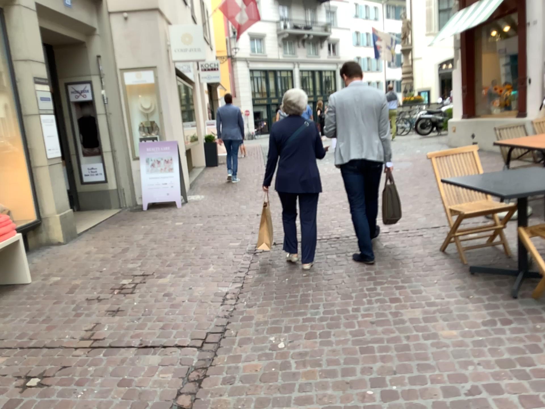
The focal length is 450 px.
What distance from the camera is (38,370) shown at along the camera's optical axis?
2.81 m

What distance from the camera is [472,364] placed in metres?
2.39

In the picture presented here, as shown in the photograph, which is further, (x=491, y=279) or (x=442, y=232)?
(x=442, y=232)

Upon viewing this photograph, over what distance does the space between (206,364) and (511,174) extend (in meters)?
2.35

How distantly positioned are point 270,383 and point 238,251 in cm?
244

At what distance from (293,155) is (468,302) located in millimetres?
1759

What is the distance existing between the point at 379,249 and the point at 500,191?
1.68 metres

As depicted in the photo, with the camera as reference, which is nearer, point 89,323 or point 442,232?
point 89,323

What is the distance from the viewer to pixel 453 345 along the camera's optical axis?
8.48 ft

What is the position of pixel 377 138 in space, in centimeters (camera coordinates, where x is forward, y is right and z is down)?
(385, 93, -57)

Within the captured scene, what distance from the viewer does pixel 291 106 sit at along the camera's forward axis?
3768 mm

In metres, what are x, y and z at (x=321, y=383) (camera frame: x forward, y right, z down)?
(2.42, 0.29, 0.96)

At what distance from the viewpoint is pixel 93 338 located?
10.3 ft

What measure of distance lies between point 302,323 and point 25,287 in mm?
2695

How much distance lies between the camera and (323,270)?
4.01 meters

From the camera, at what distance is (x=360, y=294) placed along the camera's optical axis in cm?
344

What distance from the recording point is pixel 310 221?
404cm

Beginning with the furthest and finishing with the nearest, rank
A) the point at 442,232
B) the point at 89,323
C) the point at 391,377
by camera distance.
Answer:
1. the point at 442,232
2. the point at 89,323
3. the point at 391,377

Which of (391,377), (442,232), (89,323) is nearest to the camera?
(391,377)

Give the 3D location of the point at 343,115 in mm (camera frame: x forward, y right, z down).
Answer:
(3857, 642, -767)

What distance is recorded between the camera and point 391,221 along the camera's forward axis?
13.6ft

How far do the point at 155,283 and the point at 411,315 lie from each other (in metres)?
2.27
